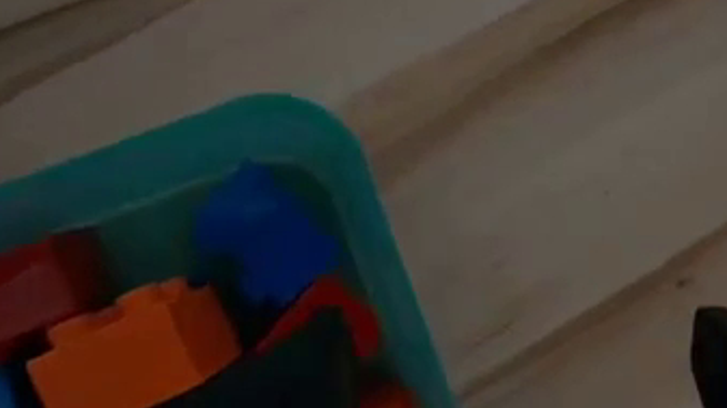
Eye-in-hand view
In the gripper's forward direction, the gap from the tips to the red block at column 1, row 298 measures 45 mm.
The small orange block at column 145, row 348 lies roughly 85 mm from the fingertips.
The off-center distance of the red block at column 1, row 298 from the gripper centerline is 117 mm left.
